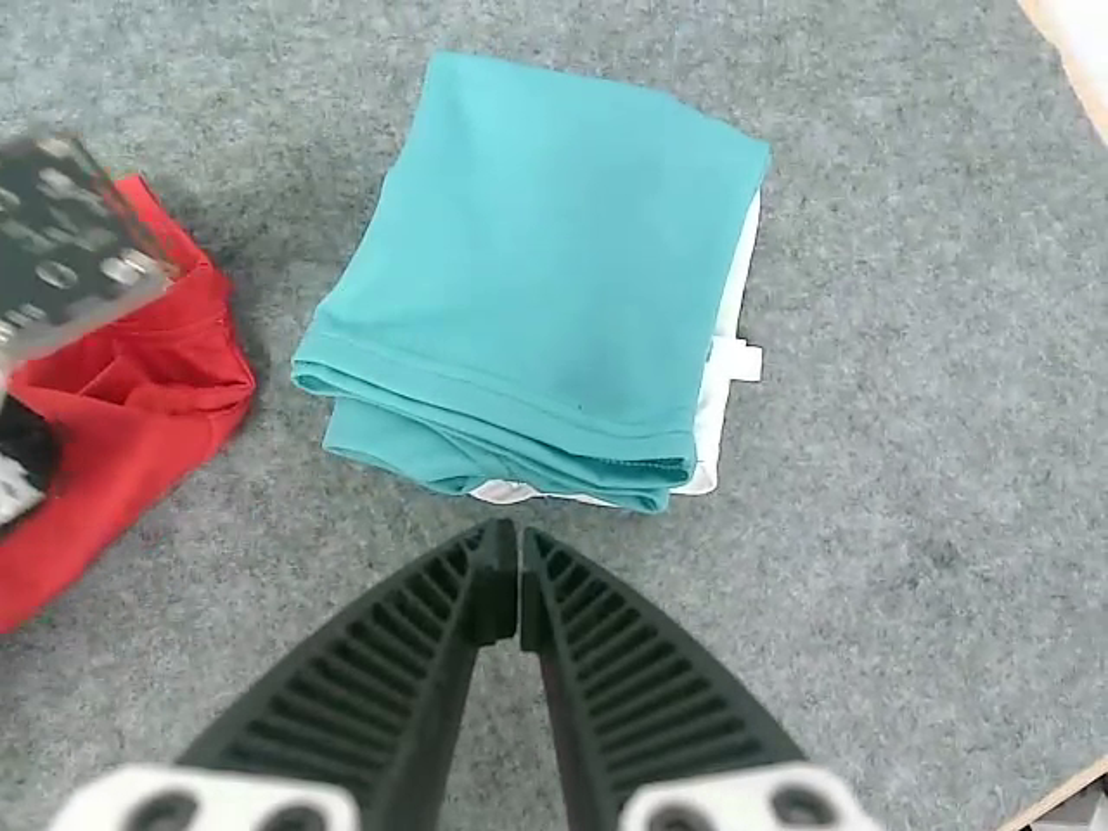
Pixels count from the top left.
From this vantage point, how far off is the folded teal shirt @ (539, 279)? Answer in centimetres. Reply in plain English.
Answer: Seen from the camera, the folded teal shirt @ (539, 279) lies at a depth of 29.3 centimetres.
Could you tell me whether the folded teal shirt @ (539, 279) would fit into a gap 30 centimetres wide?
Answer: Yes
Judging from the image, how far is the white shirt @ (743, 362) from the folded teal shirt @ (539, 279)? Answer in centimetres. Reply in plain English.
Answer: The segment joining the white shirt @ (743, 362) and the folded teal shirt @ (539, 279) has a length of 8.7 centimetres.
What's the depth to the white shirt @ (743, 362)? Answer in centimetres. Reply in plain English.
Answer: Looking through the camera, the white shirt @ (743, 362) is about 30.8 centimetres away.
